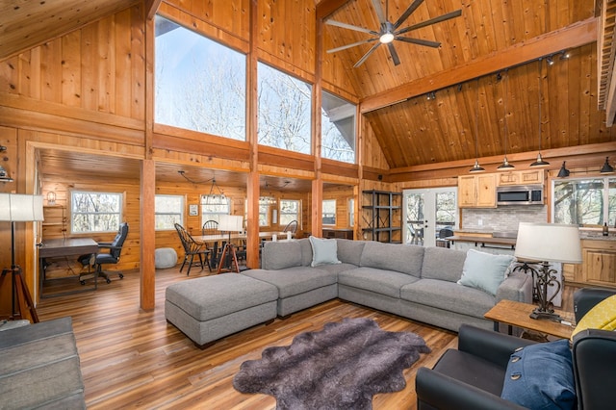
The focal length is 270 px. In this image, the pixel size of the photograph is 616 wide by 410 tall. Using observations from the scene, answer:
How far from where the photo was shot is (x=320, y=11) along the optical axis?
6316mm

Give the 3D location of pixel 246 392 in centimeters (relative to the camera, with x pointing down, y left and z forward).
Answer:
(146, 48, 212)

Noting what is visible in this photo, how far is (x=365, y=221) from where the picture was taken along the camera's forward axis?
780 cm

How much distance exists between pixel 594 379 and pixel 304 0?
7.56m

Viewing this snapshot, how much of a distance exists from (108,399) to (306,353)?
5.28 ft

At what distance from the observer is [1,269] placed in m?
3.05

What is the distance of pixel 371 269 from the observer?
14.2ft

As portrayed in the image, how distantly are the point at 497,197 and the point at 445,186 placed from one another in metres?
1.34

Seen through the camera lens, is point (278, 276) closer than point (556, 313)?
No

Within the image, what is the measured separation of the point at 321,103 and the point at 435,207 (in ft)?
14.4

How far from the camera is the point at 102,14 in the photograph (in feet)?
11.5

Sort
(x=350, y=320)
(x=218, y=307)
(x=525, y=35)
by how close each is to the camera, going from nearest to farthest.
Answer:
(x=218, y=307)
(x=350, y=320)
(x=525, y=35)

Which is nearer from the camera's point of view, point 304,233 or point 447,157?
point 447,157

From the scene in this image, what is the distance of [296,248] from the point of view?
4410 mm

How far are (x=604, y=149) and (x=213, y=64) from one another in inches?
307

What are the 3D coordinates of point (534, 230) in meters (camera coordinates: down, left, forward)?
(0.19, -1.67, 2.00)

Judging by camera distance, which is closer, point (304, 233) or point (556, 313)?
point (556, 313)

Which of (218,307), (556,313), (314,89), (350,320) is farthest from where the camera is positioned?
(314,89)

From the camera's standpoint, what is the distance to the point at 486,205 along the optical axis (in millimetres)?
6707

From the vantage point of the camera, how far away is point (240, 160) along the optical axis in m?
5.04

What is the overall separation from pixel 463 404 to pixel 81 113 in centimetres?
470

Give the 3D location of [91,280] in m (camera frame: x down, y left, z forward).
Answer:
(1.52, 4.35, 5.46)

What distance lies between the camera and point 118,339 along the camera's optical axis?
9.82 ft
